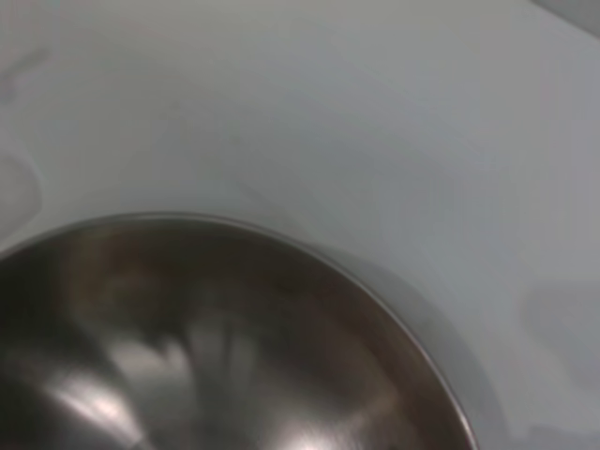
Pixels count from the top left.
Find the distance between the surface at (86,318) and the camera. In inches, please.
~10.9 in

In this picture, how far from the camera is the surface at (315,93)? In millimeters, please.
~327 mm

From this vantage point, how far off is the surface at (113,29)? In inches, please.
~13.6 in

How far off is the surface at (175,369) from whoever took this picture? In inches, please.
~10.7 in

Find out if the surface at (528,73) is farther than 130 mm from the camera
Yes

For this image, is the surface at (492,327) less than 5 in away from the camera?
No

